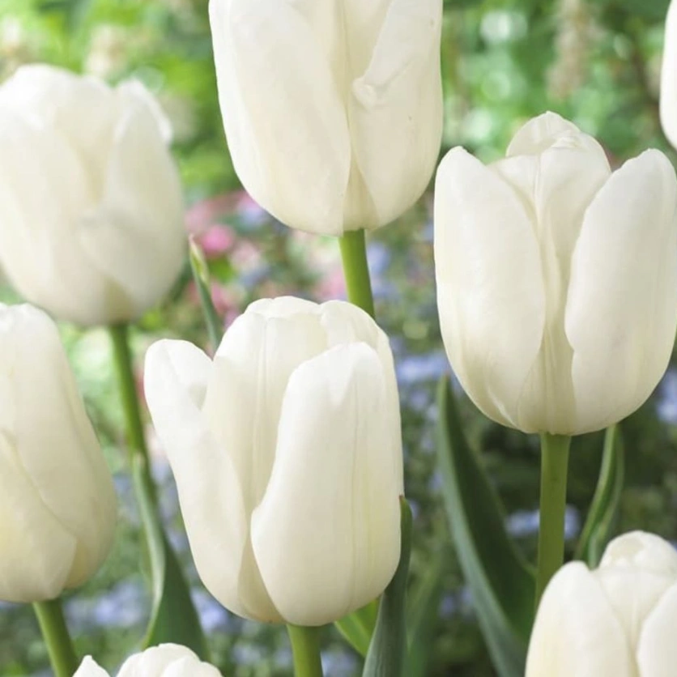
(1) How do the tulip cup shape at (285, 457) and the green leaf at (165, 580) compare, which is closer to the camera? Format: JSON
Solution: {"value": "tulip cup shape"}
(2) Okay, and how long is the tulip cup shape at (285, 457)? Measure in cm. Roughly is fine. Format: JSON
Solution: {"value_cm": 7}
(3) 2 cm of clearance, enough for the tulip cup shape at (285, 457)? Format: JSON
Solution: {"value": false}
